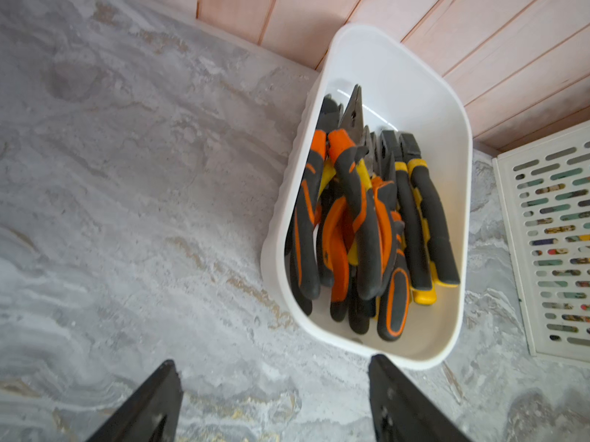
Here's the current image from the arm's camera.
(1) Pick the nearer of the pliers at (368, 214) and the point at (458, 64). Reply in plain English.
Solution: The pliers at (368, 214), I think.
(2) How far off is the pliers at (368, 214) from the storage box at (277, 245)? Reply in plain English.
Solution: They're about 68 mm apart.
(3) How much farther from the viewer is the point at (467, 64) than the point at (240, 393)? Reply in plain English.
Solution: By about 108 mm.
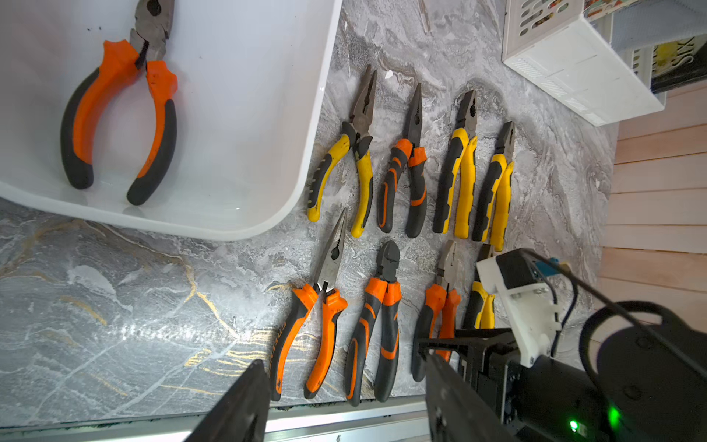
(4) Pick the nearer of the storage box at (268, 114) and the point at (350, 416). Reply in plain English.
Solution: The storage box at (268, 114), I think.
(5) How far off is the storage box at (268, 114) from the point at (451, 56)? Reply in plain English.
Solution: They're about 246 mm apart.
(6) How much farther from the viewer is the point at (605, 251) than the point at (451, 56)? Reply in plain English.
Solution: By about 232 mm.
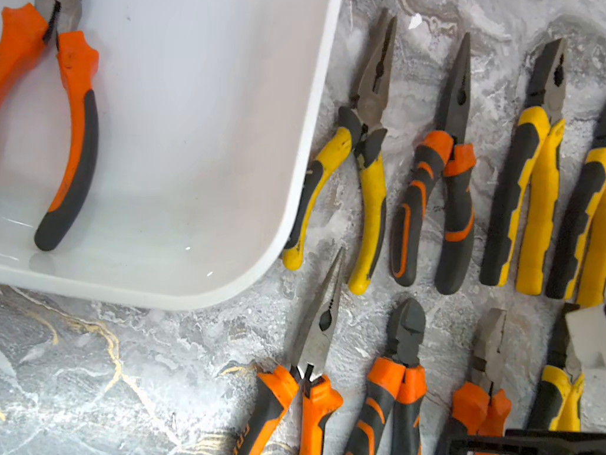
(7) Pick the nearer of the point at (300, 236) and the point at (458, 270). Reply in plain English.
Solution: The point at (300, 236), I think.
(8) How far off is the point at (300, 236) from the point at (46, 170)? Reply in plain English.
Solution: They're about 132 mm apart.
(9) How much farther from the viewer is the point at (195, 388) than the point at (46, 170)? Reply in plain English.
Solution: By about 28 mm.
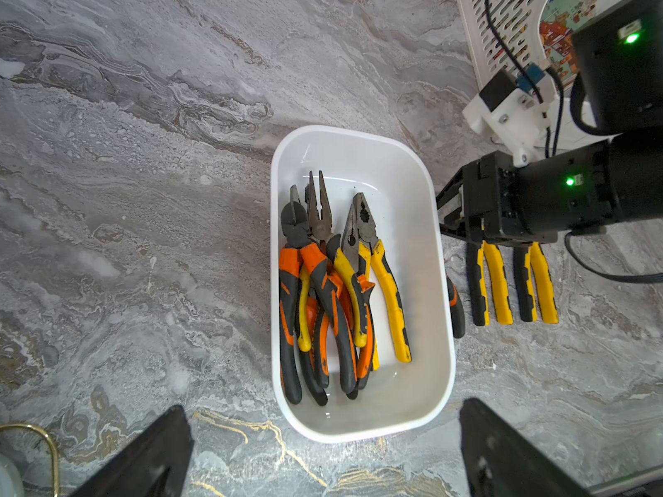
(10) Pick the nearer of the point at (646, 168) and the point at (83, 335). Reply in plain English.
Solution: The point at (646, 168), I think.
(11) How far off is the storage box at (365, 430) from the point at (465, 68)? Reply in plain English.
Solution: They're about 489 mm apart.
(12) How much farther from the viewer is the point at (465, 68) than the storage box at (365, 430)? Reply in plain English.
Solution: By about 234 mm.
